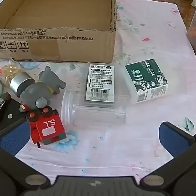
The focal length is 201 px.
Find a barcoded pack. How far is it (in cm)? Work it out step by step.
Pixel: (101, 84)
Edge pixels: (87, 82), (114, 84)
Size in pixels = √((114 - 87)² + (84 - 82)²) = 27 px
Real size ≈ 4.5 cm
Distance from the camera = focal length × real size / size in pixels = 201 × 4.5 / 27 = 33.5 cm
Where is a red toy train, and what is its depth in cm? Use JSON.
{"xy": [47, 126], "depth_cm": 26.3}
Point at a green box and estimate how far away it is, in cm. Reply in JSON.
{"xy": [146, 81], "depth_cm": 30.1}
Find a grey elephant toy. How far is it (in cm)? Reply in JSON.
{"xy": [42, 89], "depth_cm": 28.2}
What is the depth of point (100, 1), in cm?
50.2
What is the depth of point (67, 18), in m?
0.45
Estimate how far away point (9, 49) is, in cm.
34.9
